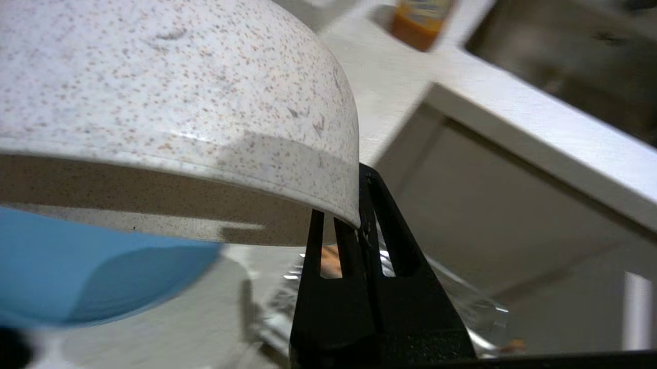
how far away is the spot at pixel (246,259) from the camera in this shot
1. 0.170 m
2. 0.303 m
2
